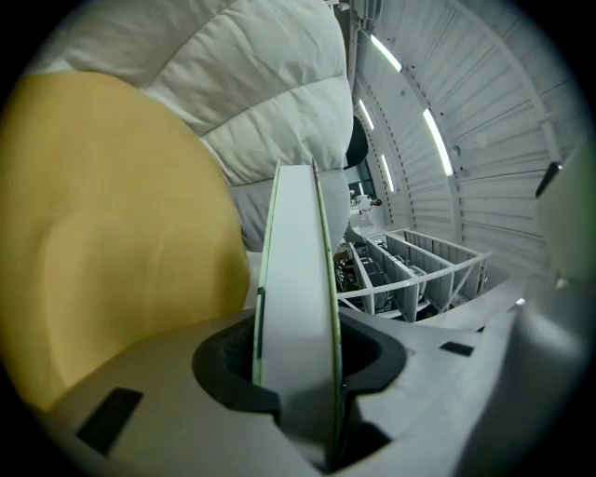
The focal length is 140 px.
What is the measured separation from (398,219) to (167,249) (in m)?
5.86

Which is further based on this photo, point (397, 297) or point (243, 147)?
point (397, 297)

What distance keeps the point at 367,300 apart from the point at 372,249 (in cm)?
133.2

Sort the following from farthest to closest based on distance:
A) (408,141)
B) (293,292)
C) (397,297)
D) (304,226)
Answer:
(408,141) > (397,297) > (304,226) > (293,292)

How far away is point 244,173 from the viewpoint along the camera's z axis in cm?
25.7

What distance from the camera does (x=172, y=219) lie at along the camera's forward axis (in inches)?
4.93

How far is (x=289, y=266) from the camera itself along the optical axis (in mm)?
98

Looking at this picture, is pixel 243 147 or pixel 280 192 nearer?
pixel 280 192

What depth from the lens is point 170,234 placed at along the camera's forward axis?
0.12m

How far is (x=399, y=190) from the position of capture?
12.957 ft

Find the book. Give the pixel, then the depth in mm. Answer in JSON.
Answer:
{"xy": [297, 280], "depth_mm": 94}

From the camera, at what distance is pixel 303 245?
0.10 m

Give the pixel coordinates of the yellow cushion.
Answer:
(103, 232)

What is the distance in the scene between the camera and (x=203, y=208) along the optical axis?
174mm

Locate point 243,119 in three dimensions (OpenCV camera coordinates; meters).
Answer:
(-0.097, -0.212, 0.197)

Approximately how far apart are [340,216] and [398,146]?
5029 millimetres

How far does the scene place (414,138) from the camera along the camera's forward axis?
247.7cm

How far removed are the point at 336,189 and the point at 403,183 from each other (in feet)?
16.02

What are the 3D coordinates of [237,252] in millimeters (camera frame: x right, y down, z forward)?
(-100, 24, 219)
